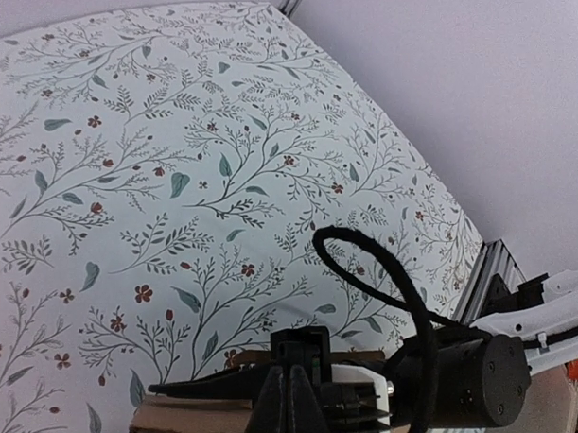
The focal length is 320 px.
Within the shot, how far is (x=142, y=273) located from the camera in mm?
263

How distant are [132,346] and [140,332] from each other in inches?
0.56

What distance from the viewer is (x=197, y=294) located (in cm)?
27.8

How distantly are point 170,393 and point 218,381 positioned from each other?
28 millimetres

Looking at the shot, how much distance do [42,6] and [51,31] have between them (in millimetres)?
45

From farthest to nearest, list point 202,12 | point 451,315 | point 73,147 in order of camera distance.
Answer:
point 202,12
point 451,315
point 73,147

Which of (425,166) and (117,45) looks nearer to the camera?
(117,45)

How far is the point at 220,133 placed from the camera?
38.0cm

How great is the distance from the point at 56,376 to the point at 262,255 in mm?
228

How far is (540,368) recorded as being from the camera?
0.167 meters

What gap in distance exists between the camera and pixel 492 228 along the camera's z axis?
0.610 m

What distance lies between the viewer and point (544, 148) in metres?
0.469

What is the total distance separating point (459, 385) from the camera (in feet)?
0.472

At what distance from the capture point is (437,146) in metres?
0.621

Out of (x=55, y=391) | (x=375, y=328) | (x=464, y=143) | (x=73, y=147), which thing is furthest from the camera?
(x=464, y=143)

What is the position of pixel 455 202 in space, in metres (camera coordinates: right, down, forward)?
(0.325, -0.026, 0.574)

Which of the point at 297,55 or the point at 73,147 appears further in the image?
the point at 297,55

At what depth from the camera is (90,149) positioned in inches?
11.36

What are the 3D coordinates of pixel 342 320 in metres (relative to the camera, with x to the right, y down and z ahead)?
(0.059, 0.113, 0.336)

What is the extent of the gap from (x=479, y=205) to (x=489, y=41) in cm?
33.9

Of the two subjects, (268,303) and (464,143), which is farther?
(464,143)

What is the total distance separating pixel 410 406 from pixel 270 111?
1.302 feet

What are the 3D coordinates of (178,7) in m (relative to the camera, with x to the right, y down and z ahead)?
(-0.199, -0.379, 0.476)
